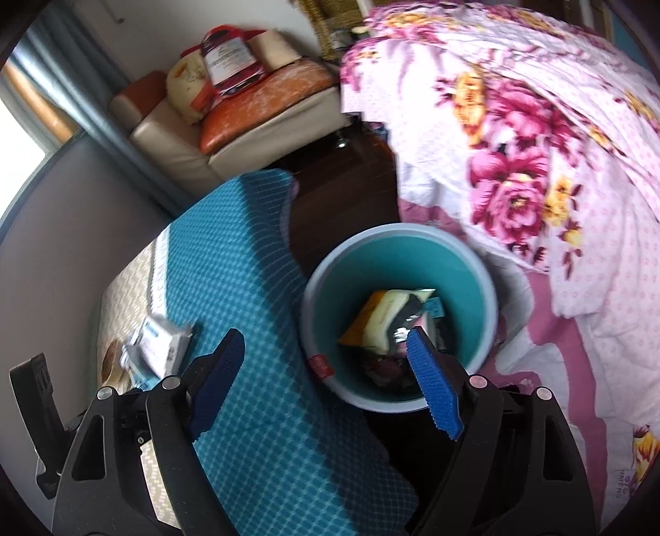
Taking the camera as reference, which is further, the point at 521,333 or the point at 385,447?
the point at 385,447

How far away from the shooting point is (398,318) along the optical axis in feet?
1.129

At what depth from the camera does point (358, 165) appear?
1.108 m

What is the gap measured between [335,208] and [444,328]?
74.2cm

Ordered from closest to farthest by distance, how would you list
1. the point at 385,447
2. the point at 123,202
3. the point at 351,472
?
the point at 351,472
the point at 385,447
the point at 123,202

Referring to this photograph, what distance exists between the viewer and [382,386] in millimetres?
350

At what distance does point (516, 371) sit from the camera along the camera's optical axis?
0.961ft

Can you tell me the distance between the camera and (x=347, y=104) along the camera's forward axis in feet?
1.958

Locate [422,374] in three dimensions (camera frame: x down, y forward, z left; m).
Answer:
(0.045, 0.093, -0.040)

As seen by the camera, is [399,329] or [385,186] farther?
[385,186]

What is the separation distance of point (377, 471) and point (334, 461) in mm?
100

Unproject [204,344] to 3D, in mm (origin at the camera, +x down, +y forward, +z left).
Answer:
(99, 285, 154)

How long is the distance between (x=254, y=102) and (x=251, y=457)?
1142mm

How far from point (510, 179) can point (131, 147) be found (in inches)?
46.01

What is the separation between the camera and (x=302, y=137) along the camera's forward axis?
100.1cm

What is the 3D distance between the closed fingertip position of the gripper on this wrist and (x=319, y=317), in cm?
20.0

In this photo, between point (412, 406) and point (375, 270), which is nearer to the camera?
point (412, 406)

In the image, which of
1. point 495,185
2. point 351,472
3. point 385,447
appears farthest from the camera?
point 385,447

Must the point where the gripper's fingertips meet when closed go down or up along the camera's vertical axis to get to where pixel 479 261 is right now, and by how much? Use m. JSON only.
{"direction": "up", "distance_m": 0.042}

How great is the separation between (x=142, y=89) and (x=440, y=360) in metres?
1.421

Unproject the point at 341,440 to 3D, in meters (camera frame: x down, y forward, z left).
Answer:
(0.180, 0.217, -0.016)

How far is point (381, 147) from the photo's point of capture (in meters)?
0.824

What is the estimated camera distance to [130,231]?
0.816m

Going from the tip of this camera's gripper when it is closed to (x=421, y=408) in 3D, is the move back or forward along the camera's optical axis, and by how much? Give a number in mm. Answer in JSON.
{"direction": "forward", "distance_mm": 83}

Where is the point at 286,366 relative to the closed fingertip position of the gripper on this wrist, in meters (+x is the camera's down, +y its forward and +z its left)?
(0.062, 0.106, 0.039)

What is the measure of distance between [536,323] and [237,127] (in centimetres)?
109.6

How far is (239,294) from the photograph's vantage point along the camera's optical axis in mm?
298
